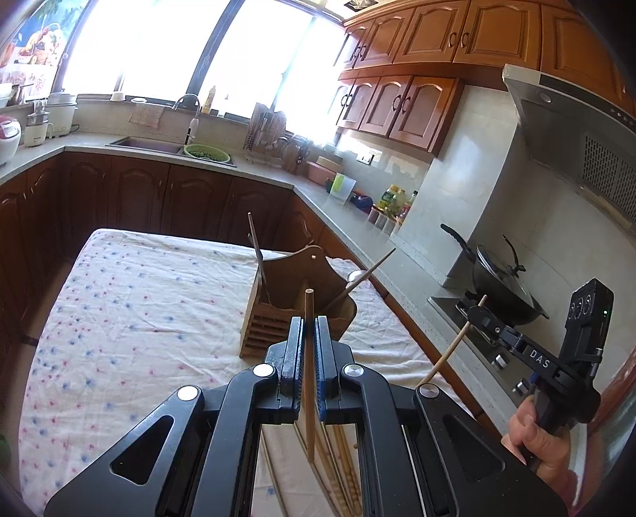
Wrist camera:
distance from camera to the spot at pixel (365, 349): 480 mm
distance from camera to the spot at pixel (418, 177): 1261 mm
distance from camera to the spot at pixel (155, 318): 342 mm
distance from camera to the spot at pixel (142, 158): 980 mm
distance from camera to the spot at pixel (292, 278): 367 mm
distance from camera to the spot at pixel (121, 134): 1199 mm
